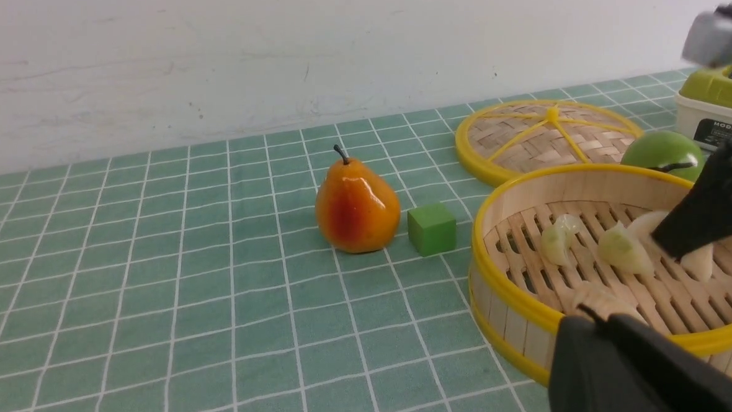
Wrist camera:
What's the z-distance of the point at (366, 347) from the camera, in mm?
436 mm
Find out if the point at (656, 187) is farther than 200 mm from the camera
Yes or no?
yes
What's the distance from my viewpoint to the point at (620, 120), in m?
0.709 m
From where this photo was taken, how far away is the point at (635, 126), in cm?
69.1 cm
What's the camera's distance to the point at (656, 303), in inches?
16.4 in
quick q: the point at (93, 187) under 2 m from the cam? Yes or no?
yes
